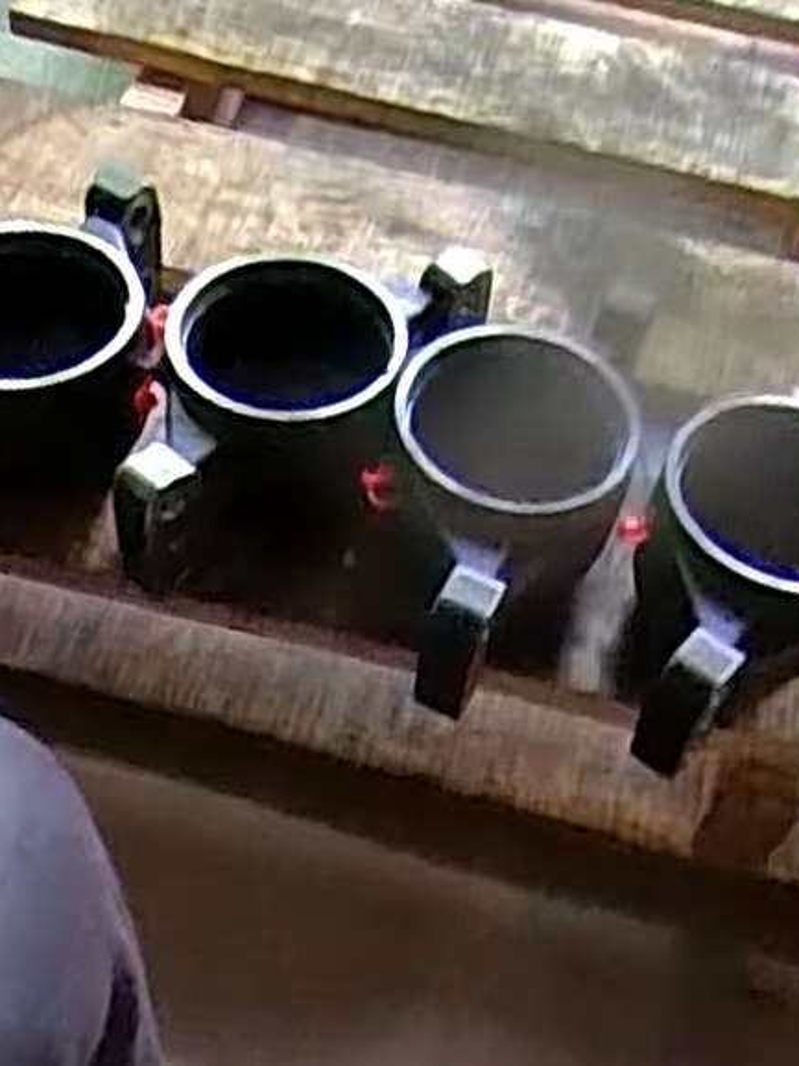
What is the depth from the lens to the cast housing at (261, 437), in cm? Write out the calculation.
Edge pixels: (297, 254), (217, 600)
True size parallel to the image plane ≈ 17.5 cm
Apparent size = √((297 - 217)² + (600 - 254)²) = 355 px
Focal length ≈ 1450 px
Depth = focal length × true size / apparent size = 1450 × 17.5 / 355 = 71.5 cm
